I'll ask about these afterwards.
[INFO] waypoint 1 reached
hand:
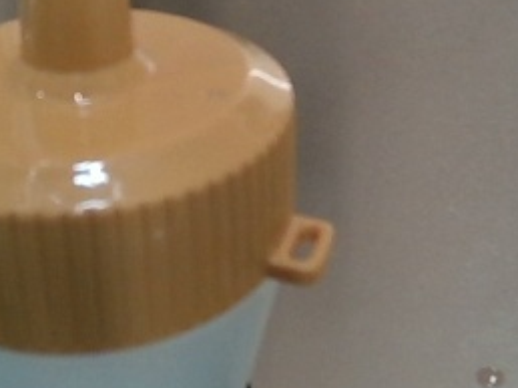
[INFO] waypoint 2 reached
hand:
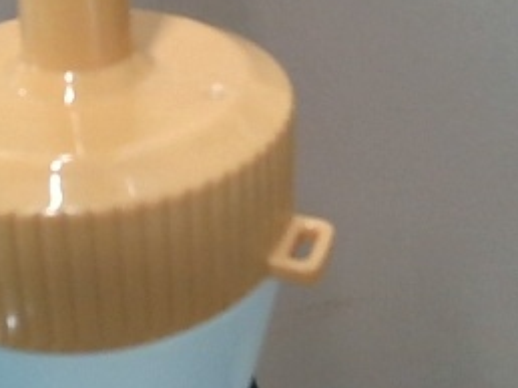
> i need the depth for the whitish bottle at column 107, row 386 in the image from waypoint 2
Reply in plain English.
Depth: 91 millimetres.
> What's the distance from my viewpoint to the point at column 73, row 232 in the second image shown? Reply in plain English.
Estimated at 77 millimetres.
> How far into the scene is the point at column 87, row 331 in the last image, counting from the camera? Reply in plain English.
Its depth is about 84 millimetres.
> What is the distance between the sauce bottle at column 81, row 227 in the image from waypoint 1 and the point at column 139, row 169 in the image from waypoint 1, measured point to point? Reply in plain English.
Around 8 millimetres.
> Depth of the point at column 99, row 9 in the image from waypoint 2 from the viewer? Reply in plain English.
The camera is 85 millimetres from the point at column 99, row 9 in the image from waypoint 2.
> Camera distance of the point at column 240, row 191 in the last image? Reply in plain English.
The camera is 84 millimetres from the point at column 240, row 191 in the last image.
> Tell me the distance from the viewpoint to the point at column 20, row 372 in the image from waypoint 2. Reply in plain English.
The point at column 20, row 372 in the image from waypoint 2 sits about 89 millimetres away.
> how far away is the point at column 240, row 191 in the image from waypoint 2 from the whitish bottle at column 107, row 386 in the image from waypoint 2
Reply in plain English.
28 millimetres
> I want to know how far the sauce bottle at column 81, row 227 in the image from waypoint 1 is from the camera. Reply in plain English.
Its depth is about 71 millimetres.
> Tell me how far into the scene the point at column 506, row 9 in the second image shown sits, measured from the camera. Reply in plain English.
About 385 millimetres.
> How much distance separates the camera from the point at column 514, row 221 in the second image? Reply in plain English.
The point at column 514, row 221 in the second image sits about 393 millimetres away.
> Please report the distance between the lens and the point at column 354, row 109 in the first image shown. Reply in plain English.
About 246 millimetres from the camera.
